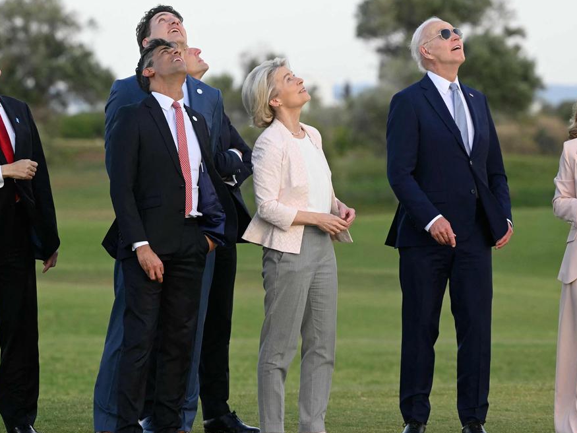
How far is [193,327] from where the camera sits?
37.7ft

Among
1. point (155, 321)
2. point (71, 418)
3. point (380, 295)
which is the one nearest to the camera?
point (155, 321)

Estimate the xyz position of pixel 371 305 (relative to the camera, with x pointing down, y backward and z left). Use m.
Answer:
(1.73, -40.31, -1.62)

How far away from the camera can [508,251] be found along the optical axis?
61.5 m

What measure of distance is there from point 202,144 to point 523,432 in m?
3.41

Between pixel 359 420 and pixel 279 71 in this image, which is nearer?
pixel 279 71

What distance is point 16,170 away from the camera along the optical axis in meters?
12.2

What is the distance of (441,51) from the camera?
42.6 feet

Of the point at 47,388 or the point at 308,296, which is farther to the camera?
the point at 47,388

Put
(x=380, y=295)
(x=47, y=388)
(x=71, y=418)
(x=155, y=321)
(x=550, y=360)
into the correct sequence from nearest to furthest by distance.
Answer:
(x=155, y=321) < (x=71, y=418) < (x=47, y=388) < (x=550, y=360) < (x=380, y=295)

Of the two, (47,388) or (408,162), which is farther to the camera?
(47,388)

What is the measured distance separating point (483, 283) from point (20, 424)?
2968mm

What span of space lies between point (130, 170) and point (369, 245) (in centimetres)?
5181

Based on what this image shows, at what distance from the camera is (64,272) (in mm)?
50504

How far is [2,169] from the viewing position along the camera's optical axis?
40.1ft

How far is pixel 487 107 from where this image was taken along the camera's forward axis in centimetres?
1343

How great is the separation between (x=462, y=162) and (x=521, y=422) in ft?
9.12

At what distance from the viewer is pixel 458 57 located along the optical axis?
12944 mm

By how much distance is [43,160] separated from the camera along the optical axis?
13.2 meters

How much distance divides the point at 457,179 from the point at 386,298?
99.7 feet

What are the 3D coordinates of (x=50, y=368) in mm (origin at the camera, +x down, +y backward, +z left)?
(1864, -25347, 2919)

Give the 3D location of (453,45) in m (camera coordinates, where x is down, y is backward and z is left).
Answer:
(-1.07, -13.01, -1.04)

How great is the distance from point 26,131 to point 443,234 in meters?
2.72
